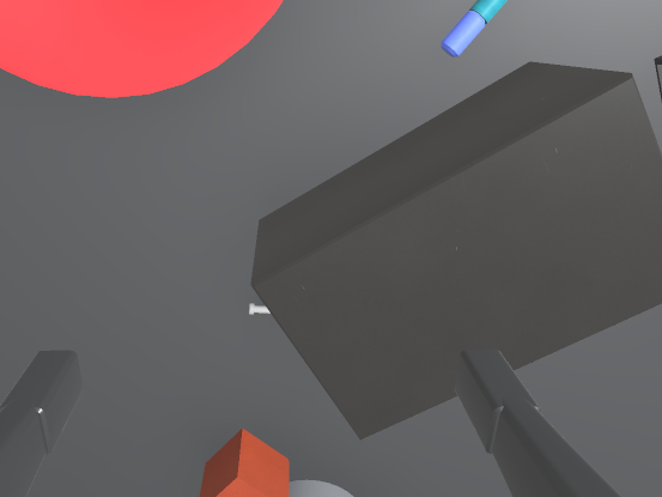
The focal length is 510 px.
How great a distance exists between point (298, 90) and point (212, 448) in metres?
0.169

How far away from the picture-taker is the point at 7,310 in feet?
0.675

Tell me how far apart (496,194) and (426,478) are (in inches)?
6.71

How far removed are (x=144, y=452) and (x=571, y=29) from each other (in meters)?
0.249

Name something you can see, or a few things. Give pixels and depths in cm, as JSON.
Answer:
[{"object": "box", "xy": [478, 242], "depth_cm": 14.8}, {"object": "cube", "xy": [244, 482], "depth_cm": 21.4}]

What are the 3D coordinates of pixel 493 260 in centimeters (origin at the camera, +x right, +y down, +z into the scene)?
(4.5, 0.3, 15.0)

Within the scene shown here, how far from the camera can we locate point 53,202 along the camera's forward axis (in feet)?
0.622

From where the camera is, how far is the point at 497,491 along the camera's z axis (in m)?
0.265

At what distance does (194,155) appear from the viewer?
0.188m

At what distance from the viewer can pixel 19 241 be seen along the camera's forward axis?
0.637 feet

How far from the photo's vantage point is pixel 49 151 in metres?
0.182

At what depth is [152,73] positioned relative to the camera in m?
0.161

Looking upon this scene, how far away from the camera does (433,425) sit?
0.246 meters

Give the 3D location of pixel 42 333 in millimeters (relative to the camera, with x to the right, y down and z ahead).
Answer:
(-126, 37, 211)
